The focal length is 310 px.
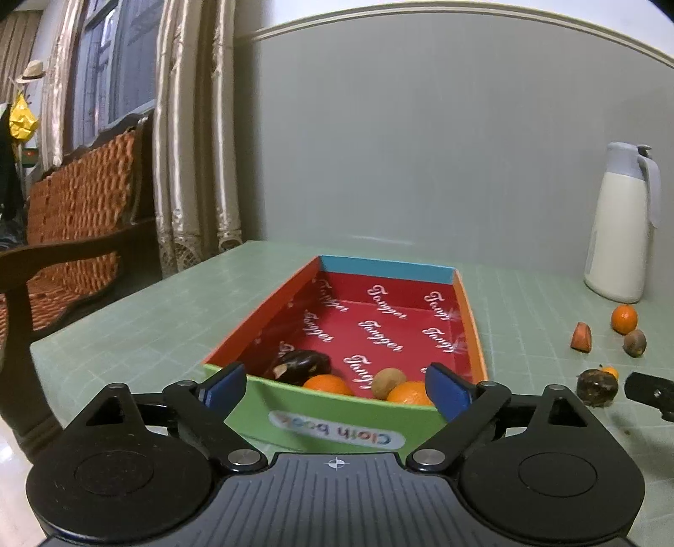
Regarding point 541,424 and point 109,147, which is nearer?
point 541,424

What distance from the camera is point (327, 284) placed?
38.8 centimetres

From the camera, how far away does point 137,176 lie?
0.681 metres

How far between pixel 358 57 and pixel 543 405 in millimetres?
692

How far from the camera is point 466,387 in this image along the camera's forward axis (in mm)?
102

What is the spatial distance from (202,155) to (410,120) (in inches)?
18.47

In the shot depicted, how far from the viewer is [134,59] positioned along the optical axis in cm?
94.0

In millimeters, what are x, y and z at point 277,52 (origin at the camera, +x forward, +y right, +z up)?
(583, -138, 565)

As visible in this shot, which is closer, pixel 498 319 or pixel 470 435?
pixel 470 435

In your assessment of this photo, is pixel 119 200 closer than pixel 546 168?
No

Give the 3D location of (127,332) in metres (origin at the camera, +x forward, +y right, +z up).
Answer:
(0.305, -0.242, -0.050)

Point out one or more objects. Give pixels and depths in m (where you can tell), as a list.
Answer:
- dark fruit (299,366): 0.217 m
- long box (333,417): 0.156 m
- wicker bench (72,223): 0.851 m
- kiwi (390,381)

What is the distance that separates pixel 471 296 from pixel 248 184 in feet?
1.928

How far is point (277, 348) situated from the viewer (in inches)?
11.03

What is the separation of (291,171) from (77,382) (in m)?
0.604

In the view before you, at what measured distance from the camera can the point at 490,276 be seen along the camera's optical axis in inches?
18.88

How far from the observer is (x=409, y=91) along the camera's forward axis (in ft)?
1.705

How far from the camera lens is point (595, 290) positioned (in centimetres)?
40.4
